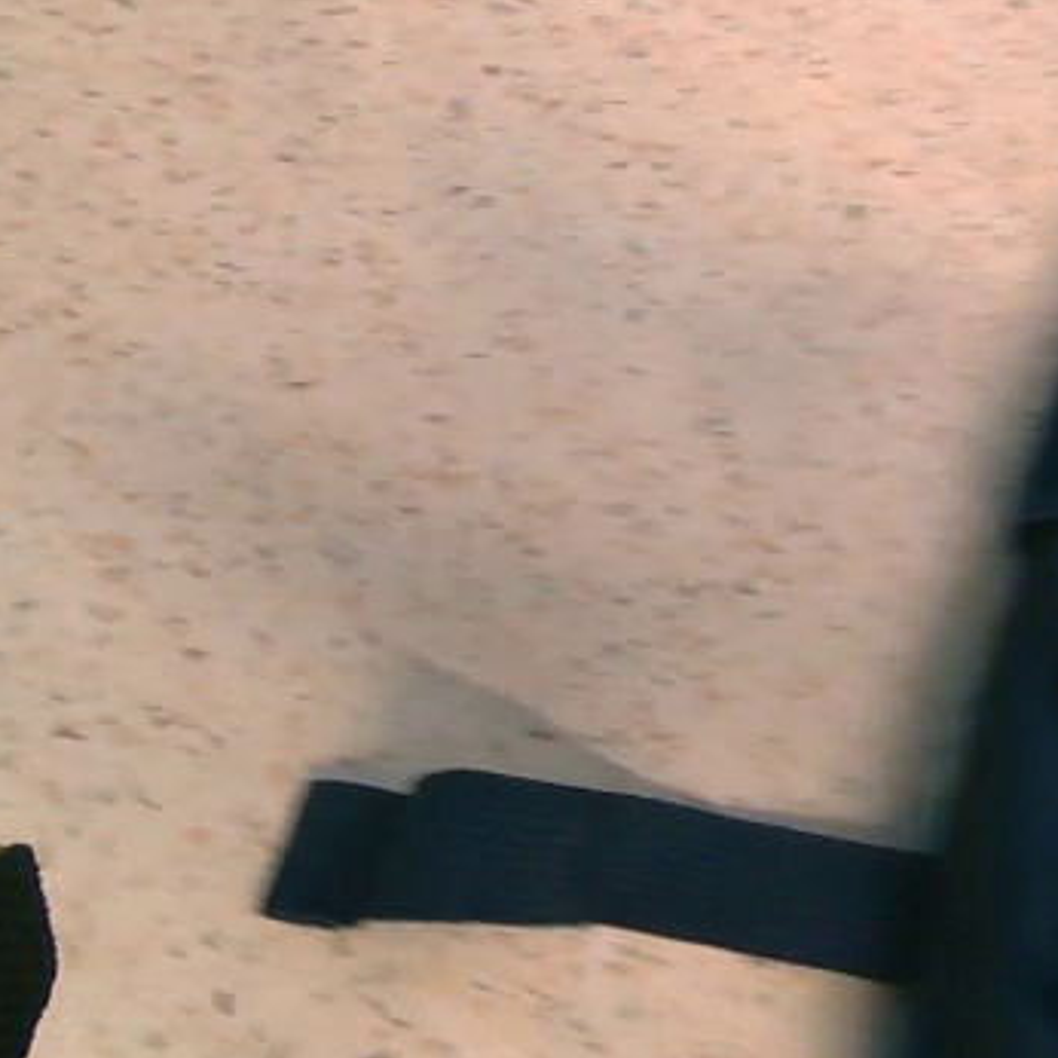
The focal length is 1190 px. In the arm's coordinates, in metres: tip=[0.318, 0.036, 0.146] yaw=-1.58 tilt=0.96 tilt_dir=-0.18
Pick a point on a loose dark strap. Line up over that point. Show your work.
Loose dark strap: pixel (603, 857)
Where the gripper would land: (443, 1001)
Error right in the picture ≈ 0.027 m
Error up in the picture ≈ 0.024 m
Picture right, in the arm's axes = (cos(yaw), sin(yaw)) = (cos(-1.58), sin(-1.58)) = (-0.009, -1.000)
Picture up, in the arm's axes = (-sin(yaw), cos(yaw)) = (1.000, -0.009)
Move = error right × picture right + error up × picture up = 0.027 × (-0.009, -1.000) + 0.024 × (1.000, -0.009) = (0.024, -0.027) m
Goal = tip + move = (0.318, 0.036) + (0.024, -0.027) = (0.342, 0.009) m
Length of the move = √(0.024² + (-0.027)²) = 0.036 m
Lined up already (within 0.02 m)? 0.036 ≥ 0.02, so no
